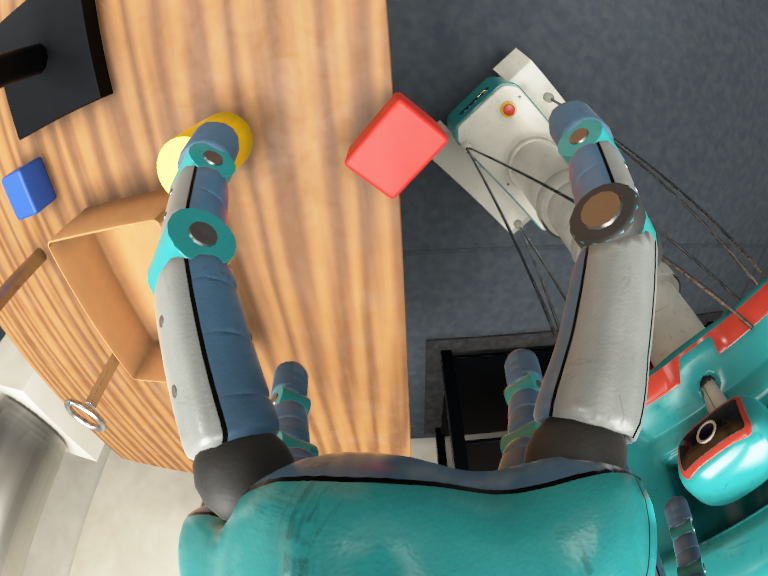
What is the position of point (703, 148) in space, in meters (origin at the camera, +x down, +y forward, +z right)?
(-0.599, 1.064, 1.372)

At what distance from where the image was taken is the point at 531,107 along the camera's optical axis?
33.63 inches

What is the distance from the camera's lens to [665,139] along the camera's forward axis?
1.071 metres

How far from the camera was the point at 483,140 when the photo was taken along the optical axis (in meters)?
0.923

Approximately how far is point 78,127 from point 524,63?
3.496 ft

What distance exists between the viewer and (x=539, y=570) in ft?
0.086

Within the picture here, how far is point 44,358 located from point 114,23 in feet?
2.640

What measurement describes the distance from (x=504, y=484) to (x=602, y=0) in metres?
1.418

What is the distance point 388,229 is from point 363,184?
0.062 metres

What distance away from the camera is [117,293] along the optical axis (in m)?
0.451

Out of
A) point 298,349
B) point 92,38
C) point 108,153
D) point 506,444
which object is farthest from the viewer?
point 298,349

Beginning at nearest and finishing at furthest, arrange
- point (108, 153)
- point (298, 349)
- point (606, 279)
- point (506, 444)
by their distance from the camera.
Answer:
point (606, 279) → point (506, 444) → point (108, 153) → point (298, 349)

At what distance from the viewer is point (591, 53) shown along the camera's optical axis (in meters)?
0.916

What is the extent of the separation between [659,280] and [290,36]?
580mm

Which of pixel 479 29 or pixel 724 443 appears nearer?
pixel 724 443

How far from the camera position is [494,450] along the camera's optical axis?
1.429m

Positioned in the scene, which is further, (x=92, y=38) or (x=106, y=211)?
(x=106, y=211)

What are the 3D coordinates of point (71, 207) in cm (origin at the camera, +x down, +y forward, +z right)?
(-11.5, 37.8, -44.5)

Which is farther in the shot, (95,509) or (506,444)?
(95,509)

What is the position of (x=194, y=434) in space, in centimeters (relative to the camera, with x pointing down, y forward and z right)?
(2.0, 4.4, -2.6)

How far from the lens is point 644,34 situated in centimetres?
83.2

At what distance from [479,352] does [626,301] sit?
1.832 meters

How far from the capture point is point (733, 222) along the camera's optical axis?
4.155ft
